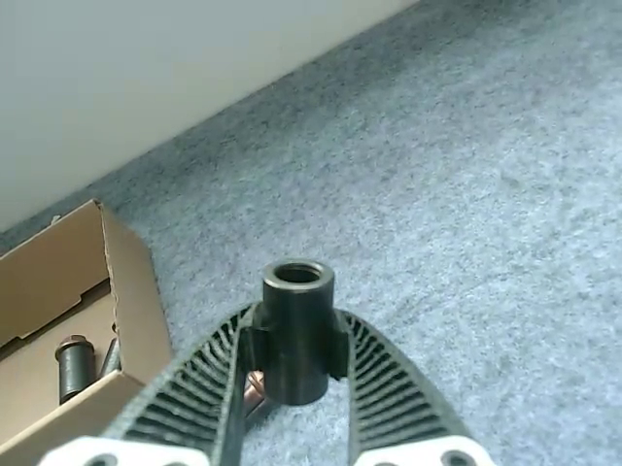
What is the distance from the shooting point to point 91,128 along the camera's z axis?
0.413m

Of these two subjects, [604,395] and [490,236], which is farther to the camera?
[490,236]

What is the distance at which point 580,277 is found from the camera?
0.196 meters

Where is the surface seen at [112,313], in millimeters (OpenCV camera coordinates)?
(-142, 54, 297)

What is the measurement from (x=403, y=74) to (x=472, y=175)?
138 mm

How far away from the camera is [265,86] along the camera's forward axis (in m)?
0.434

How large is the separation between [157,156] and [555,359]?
0.374 metres

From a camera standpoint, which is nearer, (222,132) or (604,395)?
(604,395)

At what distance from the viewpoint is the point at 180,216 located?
0.344m

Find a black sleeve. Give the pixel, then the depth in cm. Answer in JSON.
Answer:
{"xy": [298, 364], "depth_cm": 10.7}

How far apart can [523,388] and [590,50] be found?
23.8cm

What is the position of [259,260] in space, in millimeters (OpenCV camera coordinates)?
(-40, 17, 278)

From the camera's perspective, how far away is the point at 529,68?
0.990 feet

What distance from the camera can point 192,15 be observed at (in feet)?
1.249

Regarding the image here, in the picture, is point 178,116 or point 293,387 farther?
point 178,116

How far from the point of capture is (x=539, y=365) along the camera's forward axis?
0.178 meters

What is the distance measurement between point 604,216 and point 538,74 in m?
0.130

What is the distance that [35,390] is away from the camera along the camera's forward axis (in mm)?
274
